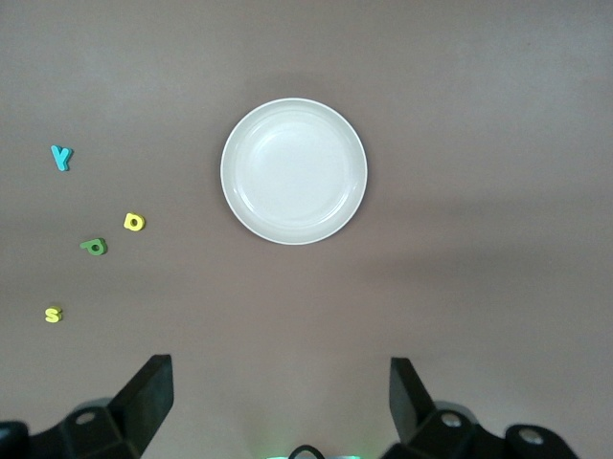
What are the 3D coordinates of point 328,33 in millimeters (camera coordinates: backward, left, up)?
(-478, -25, 256)

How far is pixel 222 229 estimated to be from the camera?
54.6 centimetres

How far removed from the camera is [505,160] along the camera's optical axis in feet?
1.715

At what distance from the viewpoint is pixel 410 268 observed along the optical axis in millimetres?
564

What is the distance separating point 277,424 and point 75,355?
355 millimetres

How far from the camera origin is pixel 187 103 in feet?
1.636

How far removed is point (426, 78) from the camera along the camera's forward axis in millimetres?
494

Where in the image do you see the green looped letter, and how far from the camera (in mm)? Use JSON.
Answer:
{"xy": [94, 247], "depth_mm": 549}

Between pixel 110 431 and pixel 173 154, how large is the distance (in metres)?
0.464

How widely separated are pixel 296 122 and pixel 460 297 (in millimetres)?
365

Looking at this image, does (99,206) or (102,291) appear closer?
(99,206)

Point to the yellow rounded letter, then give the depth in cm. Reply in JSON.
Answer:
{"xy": [135, 222], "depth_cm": 54.3}

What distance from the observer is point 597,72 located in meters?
0.493

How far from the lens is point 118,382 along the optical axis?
61.5 centimetres

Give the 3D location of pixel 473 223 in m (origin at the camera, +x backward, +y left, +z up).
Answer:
(-0.547, -0.244, 0.011)

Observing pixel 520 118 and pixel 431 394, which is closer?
pixel 520 118

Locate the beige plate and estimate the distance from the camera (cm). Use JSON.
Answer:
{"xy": [294, 170], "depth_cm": 51.8}

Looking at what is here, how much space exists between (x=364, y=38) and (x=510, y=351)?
53.3 centimetres

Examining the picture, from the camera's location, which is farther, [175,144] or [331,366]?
[331,366]

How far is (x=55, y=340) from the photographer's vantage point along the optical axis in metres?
0.593
